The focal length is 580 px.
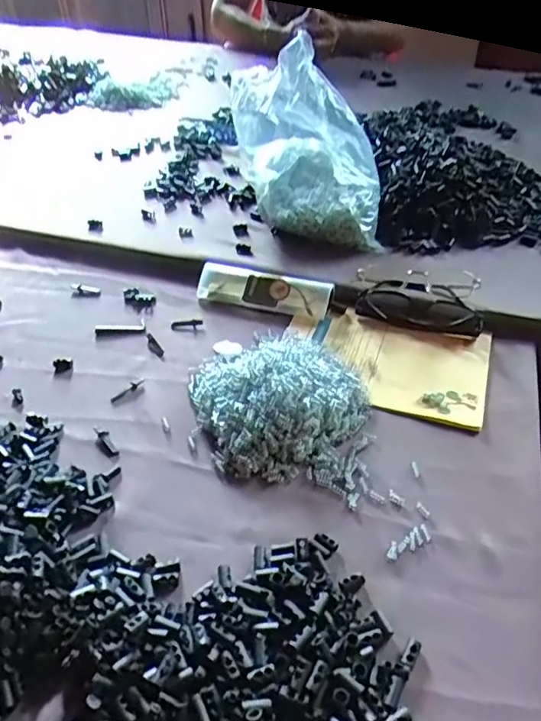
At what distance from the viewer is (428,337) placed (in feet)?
2.044

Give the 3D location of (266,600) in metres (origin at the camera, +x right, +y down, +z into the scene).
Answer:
(-0.003, 0.167, 0.400)

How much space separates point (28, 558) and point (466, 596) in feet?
1.022

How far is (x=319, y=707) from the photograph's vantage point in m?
0.351

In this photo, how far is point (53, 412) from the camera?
550 mm

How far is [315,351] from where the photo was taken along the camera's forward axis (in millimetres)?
575

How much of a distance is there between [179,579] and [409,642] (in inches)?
6.47

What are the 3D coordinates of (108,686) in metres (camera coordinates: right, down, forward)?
(-0.099, 0.198, 0.351)

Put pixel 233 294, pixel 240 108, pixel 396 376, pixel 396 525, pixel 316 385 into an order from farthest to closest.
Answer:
pixel 240 108, pixel 233 294, pixel 396 376, pixel 316 385, pixel 396 525

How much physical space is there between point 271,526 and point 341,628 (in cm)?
9.7

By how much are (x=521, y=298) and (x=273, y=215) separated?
12.27 inches

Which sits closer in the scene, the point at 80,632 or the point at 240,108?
the point at 80,632

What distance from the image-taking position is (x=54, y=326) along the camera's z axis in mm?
651

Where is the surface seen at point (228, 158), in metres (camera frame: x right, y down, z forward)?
(-0.069, -0.330, 0.944)

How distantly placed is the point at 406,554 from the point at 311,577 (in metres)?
0.076

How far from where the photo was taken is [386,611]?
40.3cm

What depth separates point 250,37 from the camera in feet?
4.958

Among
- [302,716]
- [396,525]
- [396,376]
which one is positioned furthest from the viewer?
[396,376]

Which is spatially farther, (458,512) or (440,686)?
(458,512)

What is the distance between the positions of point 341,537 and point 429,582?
0.070 meters

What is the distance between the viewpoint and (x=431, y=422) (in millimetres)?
534

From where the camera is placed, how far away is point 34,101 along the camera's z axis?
113.5 cm

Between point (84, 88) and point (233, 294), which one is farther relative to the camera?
point (84, 88)
